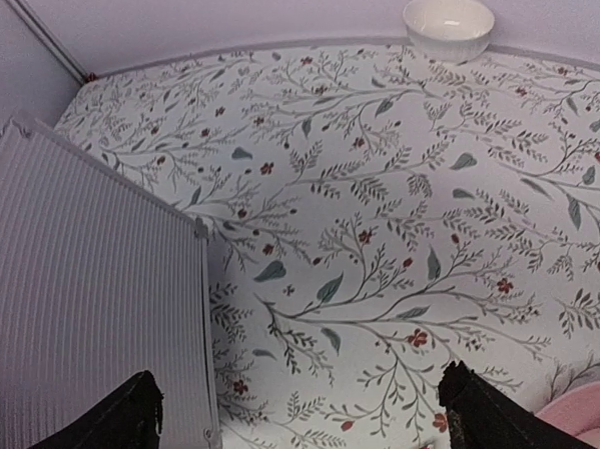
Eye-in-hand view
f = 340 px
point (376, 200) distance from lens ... 0.332m
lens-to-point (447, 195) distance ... 0.312m
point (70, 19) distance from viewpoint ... 0.540m
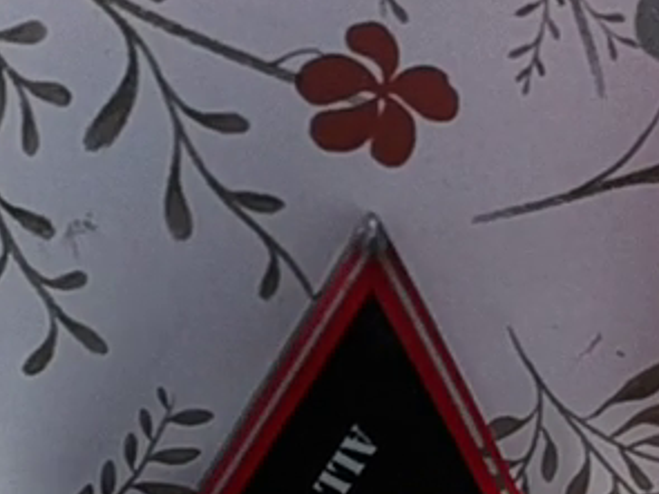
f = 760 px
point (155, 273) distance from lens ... 0.098m
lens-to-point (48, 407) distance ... 0.101m
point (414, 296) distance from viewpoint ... 0.098m
